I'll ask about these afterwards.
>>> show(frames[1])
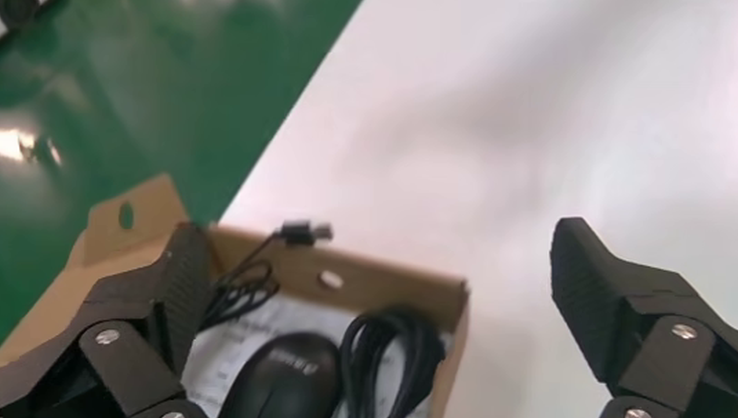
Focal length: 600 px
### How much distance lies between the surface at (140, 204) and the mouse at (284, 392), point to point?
213 millimetres

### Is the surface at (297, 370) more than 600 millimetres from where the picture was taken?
No

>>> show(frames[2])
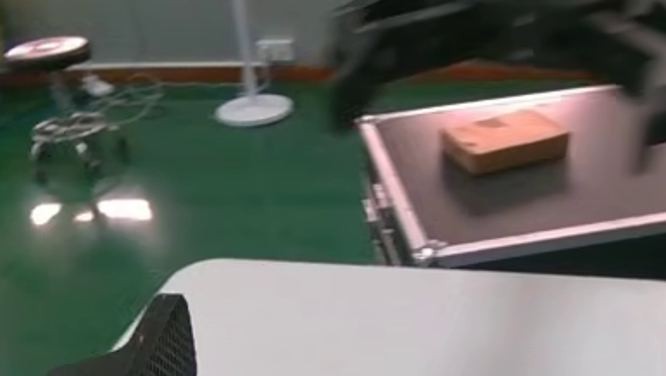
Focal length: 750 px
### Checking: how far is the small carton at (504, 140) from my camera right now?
1588 millimetres

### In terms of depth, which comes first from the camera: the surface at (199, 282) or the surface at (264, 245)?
The surface at (199, 282)

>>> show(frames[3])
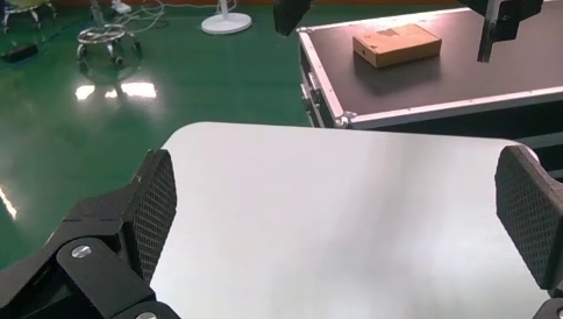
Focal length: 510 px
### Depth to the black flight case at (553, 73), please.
1403 millimetres

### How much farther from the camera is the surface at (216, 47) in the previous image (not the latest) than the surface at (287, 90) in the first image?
1737 millimetres

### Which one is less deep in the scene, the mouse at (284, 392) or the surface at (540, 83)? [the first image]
The mouse at (284, 392)

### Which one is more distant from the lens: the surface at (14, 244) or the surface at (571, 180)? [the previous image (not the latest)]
The surface at (14, 244)

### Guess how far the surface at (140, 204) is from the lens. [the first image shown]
460 millimetres

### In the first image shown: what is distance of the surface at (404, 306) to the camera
366 millimetres

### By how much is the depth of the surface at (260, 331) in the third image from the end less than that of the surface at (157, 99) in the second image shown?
2978 millimetres

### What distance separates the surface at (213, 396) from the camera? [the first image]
377 millimetres

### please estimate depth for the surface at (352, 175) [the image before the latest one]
2692 millimetres

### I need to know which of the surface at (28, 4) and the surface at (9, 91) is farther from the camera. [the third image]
The surface at (28, 4)

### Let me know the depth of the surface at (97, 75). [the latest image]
2616 millimetres

